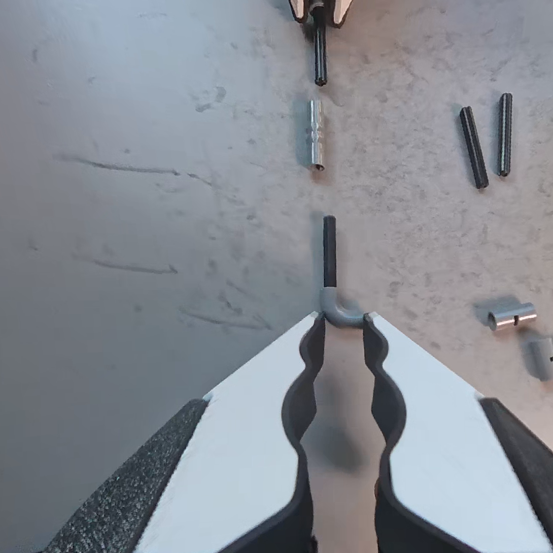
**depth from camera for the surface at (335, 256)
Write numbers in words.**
One hundred fifty-seven millimetres

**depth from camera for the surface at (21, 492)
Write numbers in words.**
One hundred fifty-six millimetres

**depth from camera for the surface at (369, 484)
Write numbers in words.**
One hundred forty millimetres

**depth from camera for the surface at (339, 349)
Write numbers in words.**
One hundred fifty-three millimetres

